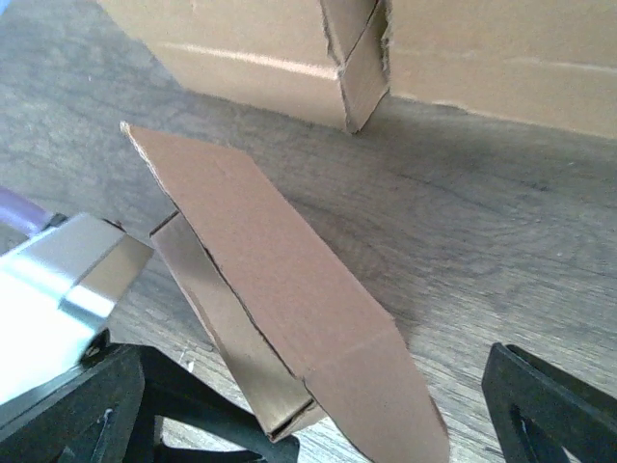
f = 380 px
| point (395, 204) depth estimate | 26.0 cm |
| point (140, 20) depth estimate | 26.9 cm |
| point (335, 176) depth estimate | 28.0 cm |
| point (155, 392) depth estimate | 14.0 cm |
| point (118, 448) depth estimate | 8.2 cm |
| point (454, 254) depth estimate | 23.7 cm |
